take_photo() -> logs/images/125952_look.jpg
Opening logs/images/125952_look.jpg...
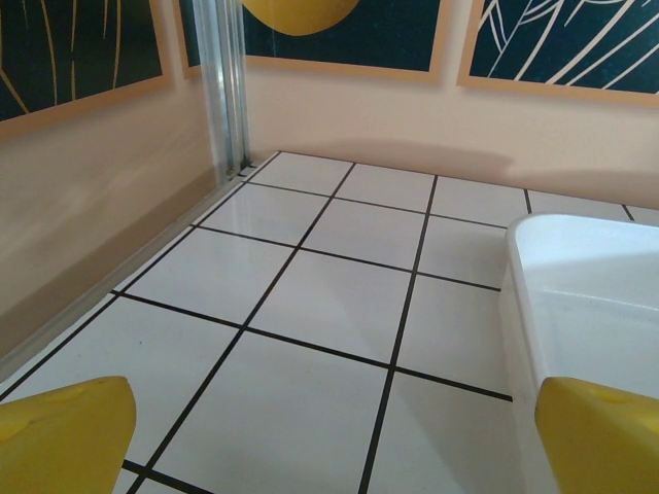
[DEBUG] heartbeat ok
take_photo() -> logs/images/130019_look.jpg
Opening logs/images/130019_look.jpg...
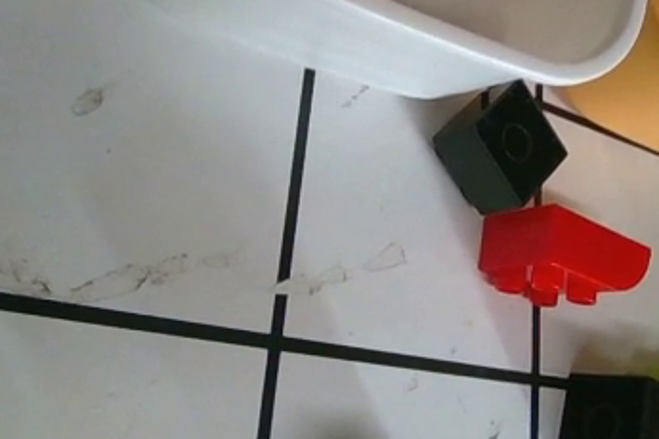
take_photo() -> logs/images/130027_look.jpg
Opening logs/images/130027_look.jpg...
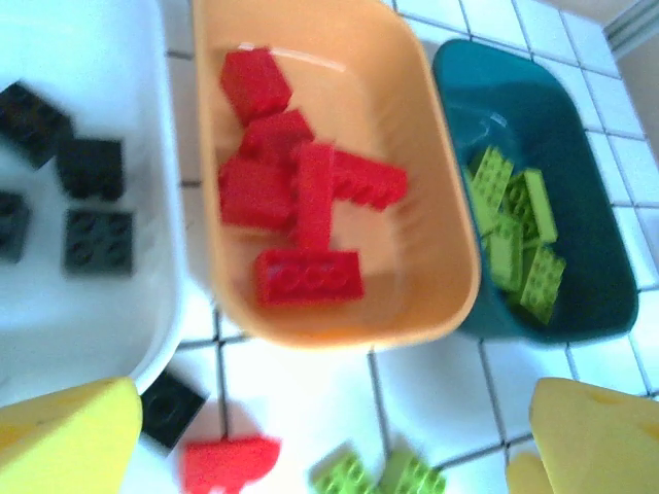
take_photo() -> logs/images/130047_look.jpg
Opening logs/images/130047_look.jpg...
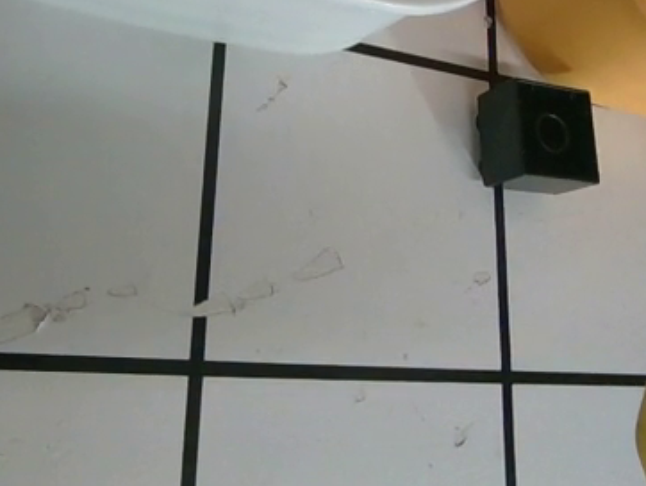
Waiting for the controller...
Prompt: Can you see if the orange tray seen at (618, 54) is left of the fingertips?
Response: Nope

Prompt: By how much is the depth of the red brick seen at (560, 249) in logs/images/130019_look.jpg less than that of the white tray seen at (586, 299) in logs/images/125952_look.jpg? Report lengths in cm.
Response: 6.6

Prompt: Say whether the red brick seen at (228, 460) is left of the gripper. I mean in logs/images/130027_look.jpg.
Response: Yep

